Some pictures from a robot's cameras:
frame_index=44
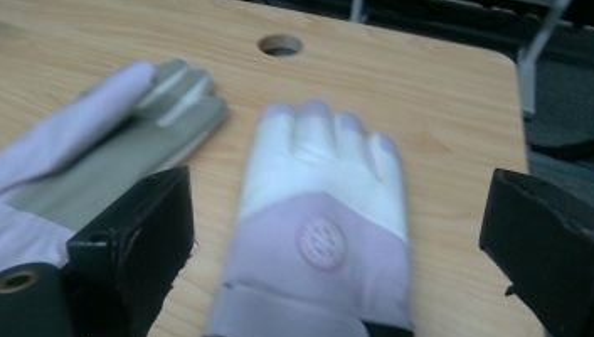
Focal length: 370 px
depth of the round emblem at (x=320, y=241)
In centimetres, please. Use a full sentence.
From the lens, the round emblem at (x=320, y=241) is about 19.6 centimetres away.
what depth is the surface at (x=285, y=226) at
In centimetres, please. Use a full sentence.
The surface at (x=285, y=226) is at a depth of 20.0 centimetres.
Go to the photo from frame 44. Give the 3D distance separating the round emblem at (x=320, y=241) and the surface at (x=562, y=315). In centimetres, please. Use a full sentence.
Between the round emblem at (x=320, y=241) and the surface at (x=562, y=315), the distance is 13.4 centimetres.
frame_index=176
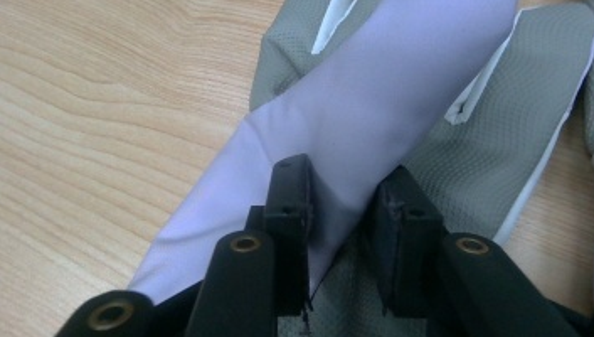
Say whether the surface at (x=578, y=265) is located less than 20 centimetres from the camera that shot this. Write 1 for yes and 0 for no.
1
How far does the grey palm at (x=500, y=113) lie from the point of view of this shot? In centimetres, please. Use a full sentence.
Looking through the camera, the grey palm at (x=500, y=113) is about 11.8 centimetres away.
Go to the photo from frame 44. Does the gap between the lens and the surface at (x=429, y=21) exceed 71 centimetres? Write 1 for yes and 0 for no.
1
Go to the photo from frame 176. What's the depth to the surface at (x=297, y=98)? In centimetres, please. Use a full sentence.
As far as I can tell, the surface at (x=297, y=98) is 9.2 centimetres from the camera.
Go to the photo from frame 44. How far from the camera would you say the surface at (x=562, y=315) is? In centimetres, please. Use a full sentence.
The distance from the camera to the surface at (x=562, y=315) comes out to 6.8 centimetres.
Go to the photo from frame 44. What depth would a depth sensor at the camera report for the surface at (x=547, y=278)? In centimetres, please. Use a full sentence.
Measured from the camera, the surface at (x=547, y=278) is 7.1 centimetres away.
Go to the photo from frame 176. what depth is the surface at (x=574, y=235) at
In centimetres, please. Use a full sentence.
Seen from the camera, the surface at (x=574, y=235) lies at a depth of 12.0 centimetres.
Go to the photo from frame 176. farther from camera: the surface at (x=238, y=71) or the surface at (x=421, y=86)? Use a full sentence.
Of the surface at (x=238, y=71) and the surface at (x=421, y=86), the one with the larger depth is the surface at (x=238, y=71).
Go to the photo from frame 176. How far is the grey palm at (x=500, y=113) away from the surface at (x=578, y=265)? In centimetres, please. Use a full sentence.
Taking depth into account, the grey palm at (x=500, y=113) and the surface at (x=578, y=265) are 5.6 centimetres apart.
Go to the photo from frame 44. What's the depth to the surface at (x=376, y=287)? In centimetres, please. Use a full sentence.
In camera coordinates, the surface at (x=376, y=287) has a depth of 19.4 centimetres.
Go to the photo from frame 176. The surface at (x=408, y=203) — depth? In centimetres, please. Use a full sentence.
Looking through the camera, the surface at (x=408, y=203) is about 7.6 centimetres away.
